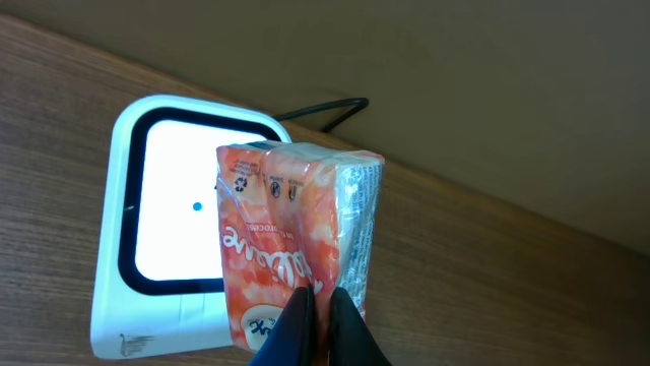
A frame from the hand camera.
Looking at this photo, is the white rounded-square barcode scanner at (167, 203) or the orange-pink plastic-wrapped tissue pack at (300, 234) farther from where the picture was taken?
=> The white rounded-square barcode scanner
depth check: pixel (539, 184) beyond pixel (124, 304)? (yes/no)
=> Yes
What distance separates the white rounded-square barcode scanner at (167, 203) from pixel (202, 223), in meters?
=> 0.018 meters
I'd like the distance from the camera to pixel (418, 28). Use meters.
=> 0.221 meters
